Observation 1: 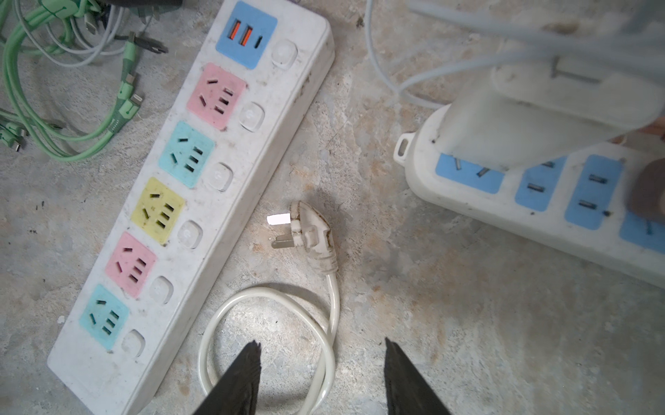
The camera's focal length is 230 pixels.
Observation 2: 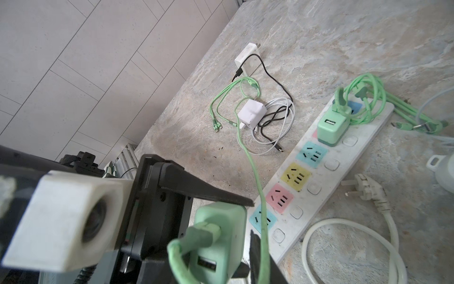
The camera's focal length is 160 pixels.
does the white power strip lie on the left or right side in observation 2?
Right.
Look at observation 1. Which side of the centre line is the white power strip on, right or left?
Left.
